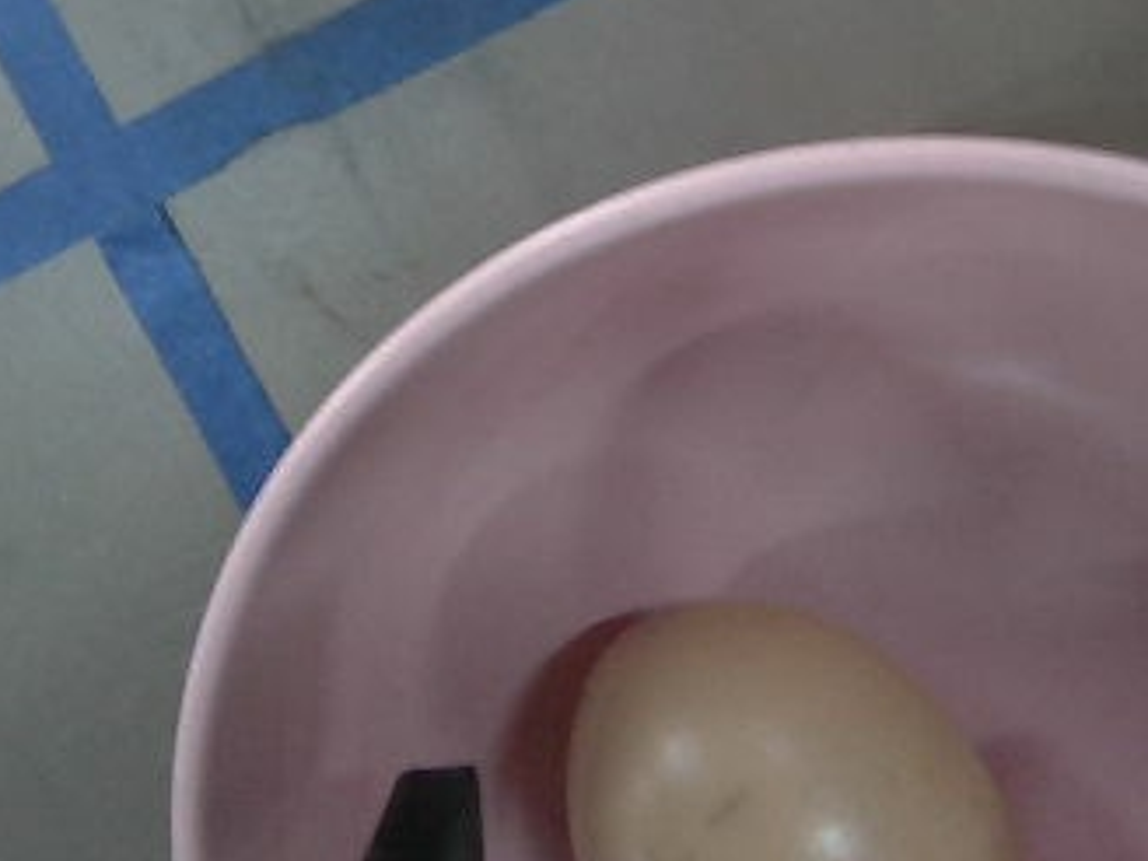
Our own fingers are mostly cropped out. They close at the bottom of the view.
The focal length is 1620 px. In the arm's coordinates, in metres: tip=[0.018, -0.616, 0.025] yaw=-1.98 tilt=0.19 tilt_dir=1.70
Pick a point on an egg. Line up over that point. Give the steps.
Egg: at (792, 834)
Going straight down, the gripper lands at: (845, 835)
Gap right in the picture ≈ -0.005 m
Gap up in the picture ≈ 0.003 m
Picture right, in the arm's axes = (cos(yaw), sin(yaw)) = (cos(-1.98), sin(-1.98)) = (-0.398, -0.917)
Picture up, in the arm's axes = (-sin(yaw), cos(yaw)) = (0.917, -0.398)
Move = gap right × picture right + gap up × picture up = -0.005 × (-0.398, -0.917) + 0.003 × (0.917, -0.398) = (0.005, 0.003) m
Target = tip + move = (0.018, -0.616) + (0.005, 0.003) = (0.023, -0.613) m
Distance to move = √(0.005² + 0.003²) = 0.006 m
Lined up already (within 0.02 m)? 0.006 < 0.02, so yes
